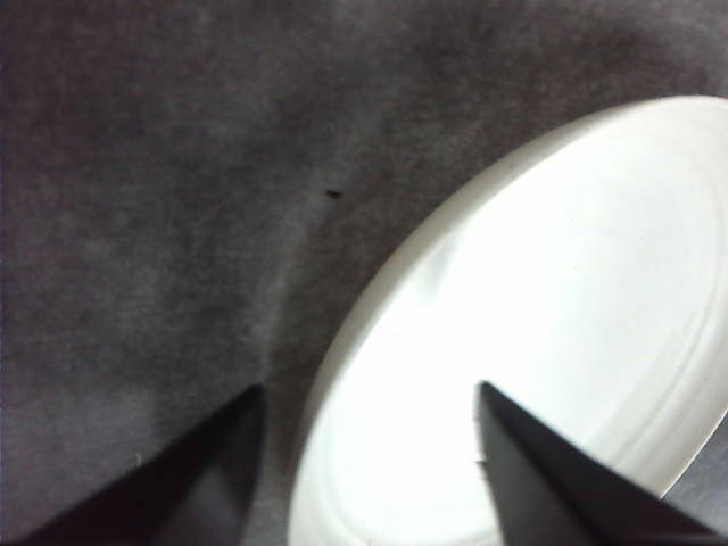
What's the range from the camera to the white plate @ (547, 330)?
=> 179 millimetres
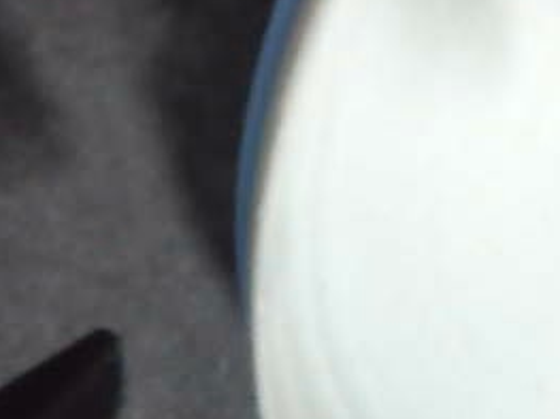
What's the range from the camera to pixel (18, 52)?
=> 146 millimetres
